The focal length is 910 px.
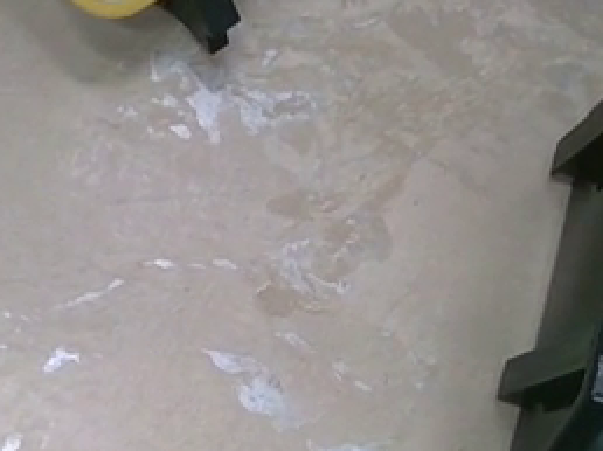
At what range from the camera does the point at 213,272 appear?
1.100 feet

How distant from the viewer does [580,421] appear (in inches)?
10.50

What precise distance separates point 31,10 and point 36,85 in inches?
1.25

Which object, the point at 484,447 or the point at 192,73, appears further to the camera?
the point at 192,73

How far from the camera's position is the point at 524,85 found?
1.243ft

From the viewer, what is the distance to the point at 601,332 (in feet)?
0.882

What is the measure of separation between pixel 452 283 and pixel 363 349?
4.3 centimetres

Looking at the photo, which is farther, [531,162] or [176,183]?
[531,162]

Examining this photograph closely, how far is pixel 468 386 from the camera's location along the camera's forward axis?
0.337 m

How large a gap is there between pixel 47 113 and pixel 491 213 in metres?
0.174

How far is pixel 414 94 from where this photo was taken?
370 millimetres

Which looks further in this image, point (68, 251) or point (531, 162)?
point (531, 162)

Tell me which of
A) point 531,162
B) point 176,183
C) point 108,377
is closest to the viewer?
point 108,377

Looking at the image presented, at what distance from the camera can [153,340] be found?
12.75 inches

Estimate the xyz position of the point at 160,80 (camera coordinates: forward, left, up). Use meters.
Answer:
(0.355, 0.055, 0.055)

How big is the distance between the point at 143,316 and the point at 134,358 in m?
0.016

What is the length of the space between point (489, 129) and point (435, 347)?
0.295 ft

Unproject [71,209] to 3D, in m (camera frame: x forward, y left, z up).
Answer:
(0.334, 0.086, 0.006)

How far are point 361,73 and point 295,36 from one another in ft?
0.097

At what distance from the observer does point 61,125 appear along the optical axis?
1.127 feet

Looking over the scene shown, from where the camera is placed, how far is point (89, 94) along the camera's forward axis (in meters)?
0.349

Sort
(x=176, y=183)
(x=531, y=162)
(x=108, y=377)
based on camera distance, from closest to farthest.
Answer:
(x=108, y=377)
(x=176, y=183)
(x=531, y=162)

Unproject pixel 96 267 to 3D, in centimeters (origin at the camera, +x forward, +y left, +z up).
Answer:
(32.9, 7.5, -1.5)
